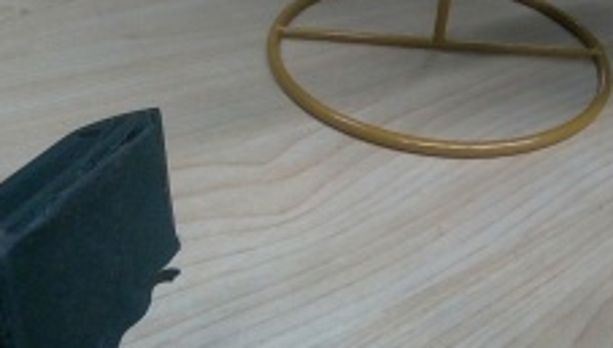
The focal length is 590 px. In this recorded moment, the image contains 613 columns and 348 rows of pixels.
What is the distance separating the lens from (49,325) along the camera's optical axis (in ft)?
0.225

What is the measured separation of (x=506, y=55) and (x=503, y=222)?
110 millimetres

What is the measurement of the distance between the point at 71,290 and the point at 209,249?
4.48 inches

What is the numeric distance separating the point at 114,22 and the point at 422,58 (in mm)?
148

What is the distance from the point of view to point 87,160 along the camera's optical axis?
77 millimetres

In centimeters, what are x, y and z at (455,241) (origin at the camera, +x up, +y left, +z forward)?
(-2.1, -4.7, 18.4)

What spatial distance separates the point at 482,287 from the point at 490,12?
7.16 inches

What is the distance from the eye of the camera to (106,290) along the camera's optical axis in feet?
0.260

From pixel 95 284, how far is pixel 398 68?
0.202m

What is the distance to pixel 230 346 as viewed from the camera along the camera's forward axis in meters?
0.161

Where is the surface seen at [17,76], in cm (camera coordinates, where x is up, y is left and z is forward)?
(4.1, 11.7, 25.7)

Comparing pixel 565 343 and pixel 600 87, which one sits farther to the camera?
pixel 600 87

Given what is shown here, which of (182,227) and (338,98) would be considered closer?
(182,227)

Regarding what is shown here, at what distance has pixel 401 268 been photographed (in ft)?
0.581

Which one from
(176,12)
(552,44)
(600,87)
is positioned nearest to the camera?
(600,87)

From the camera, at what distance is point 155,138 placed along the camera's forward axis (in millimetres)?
88

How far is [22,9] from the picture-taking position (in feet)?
0.988

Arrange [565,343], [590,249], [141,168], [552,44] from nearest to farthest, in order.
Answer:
[141,168], [565,343], [590,249], [552,44]

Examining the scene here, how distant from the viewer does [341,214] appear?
0.194 meters

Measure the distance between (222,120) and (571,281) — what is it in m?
0.138

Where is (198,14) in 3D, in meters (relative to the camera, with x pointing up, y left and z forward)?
(0.080, 0.053, 0.297)

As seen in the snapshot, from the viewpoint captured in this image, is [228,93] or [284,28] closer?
[228,93]

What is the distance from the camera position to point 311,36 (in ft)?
0.907
